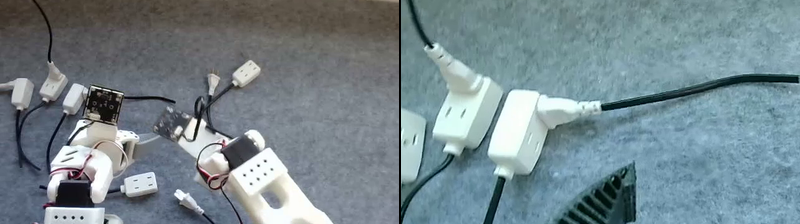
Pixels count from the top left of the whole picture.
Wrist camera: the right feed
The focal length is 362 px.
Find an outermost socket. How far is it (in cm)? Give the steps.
Location: (405, 139)
Endpoints: (410, 112), (410, 182)
Apparent size = 182 − 112 = 70 px
Real size ≈ 4.8 cm
Depth = focal length × real size ÷ apparent size = 362 × 4.8 ÷ 70 = 24.8 cm
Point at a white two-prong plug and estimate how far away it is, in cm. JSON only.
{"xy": [565, 110], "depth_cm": 23.2}
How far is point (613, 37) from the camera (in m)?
0.272
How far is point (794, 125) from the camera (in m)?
0.219
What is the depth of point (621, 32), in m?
0.273
